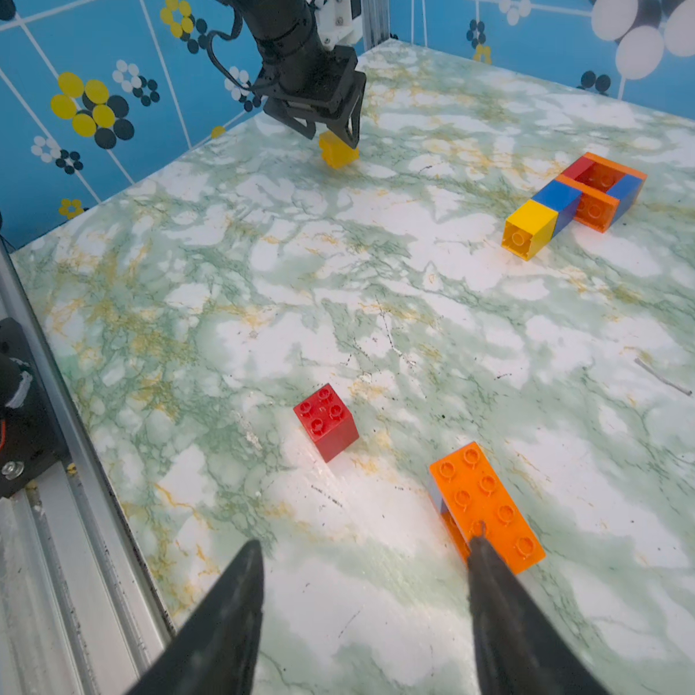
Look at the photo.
Query: is the yellow brick at pixel [527, 233] less than 7 cm across
Return JSON.
Result: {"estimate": true}
Query: Moving the orange block at pixel [481, 512] so it sits at the yellow brick at pixel [527, 233]: farther from the camera, or closer to the camera? Return JSON.
Result: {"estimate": "farther"}
Query: Going by the picture alone, is the orange block at pixel [481, 512] up or down from the yellow brick at pixel [527, 233]? One word. Return JSON.
Result: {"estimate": "down"}
